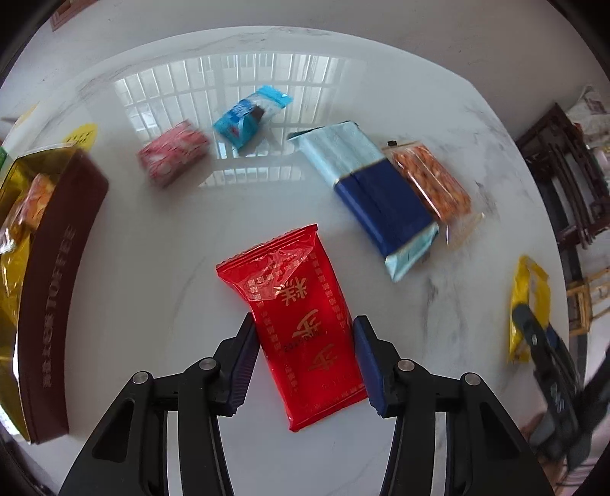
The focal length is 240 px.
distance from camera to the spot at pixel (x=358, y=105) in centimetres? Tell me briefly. Maybe 19.4 centimetres.
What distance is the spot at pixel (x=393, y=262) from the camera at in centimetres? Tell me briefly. Approximately 12.8 centimetres.
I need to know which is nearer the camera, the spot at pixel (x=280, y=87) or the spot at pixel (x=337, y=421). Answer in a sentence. The nearer one is the spot at pixel (x=337, y=421).
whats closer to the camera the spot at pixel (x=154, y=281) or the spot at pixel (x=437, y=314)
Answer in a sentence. The spot at pixel (x=154, y=281) sits closer.
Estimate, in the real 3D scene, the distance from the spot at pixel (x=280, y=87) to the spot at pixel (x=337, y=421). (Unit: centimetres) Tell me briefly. ~28.0 centimetres
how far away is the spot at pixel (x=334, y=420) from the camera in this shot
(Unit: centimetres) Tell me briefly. Around 11.2 centimetres.
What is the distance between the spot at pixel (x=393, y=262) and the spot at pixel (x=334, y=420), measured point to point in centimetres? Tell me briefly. About 9.9 centimetres, straight-line.
